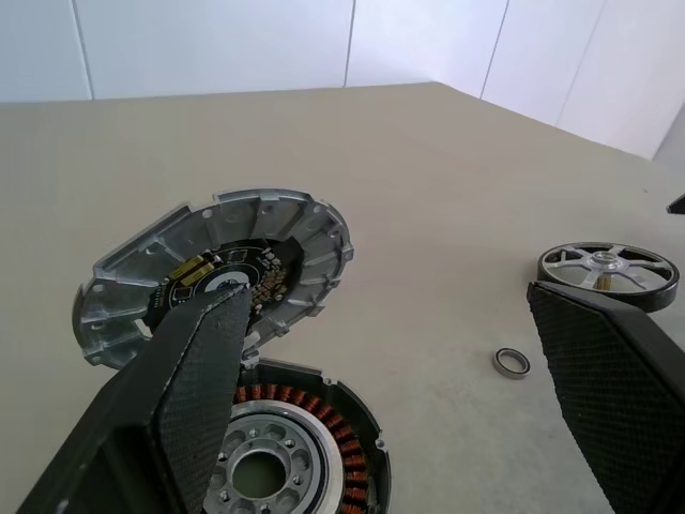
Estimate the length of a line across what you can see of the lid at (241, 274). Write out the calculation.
True span ≈ 8.3 cm
Opposite edges: (82, 285), (342, 268)
Span in pixels = √((342 - 82)² + (285 - 268)²) = 261 px
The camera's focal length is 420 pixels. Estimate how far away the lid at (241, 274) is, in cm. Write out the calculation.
Distance = focal length · true span / span in pixels = 420 · 8.3 / 261 = 13.4 cm
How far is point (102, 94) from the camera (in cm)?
52.0
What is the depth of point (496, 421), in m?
0.191
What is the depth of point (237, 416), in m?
0.160
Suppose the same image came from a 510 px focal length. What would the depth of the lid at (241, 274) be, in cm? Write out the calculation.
Distance = focal length · true span / span in pixels = 510 · 8.3 / 261 = 16.2 cm
